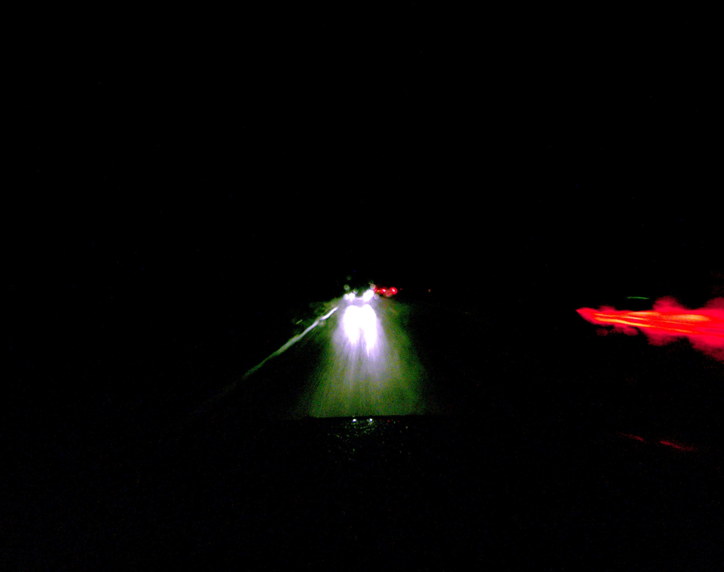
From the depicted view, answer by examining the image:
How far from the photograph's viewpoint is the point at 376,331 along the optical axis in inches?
373

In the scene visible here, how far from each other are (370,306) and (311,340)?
12.9m

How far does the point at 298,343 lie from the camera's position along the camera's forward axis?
313 inches

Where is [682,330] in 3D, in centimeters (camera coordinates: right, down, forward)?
(325, 43, 258)

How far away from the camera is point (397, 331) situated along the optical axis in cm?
930

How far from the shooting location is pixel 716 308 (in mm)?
2361

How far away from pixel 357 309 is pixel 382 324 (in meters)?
8.03

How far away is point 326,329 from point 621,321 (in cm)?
875

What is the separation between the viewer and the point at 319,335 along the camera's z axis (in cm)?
926

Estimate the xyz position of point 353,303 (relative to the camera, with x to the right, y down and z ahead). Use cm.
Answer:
(-99, 143, 2473)

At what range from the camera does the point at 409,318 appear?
12839mm

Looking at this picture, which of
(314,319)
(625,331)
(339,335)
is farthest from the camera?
(314,319)

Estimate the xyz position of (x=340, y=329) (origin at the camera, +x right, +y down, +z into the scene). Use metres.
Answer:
(-0.92, 1.65, 10.40)

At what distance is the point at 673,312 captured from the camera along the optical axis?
2513 mm

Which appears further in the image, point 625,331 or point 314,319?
point 314,319

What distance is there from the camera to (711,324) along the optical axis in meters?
2.38

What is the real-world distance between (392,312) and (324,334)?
7.01 meters

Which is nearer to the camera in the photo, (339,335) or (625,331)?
(625,331)

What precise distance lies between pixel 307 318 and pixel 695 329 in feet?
37.5

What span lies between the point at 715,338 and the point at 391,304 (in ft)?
65.3

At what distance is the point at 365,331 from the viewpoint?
31.4 feet

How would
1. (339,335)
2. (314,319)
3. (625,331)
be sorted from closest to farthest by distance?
(625,331)
(339,335)
(314,319)
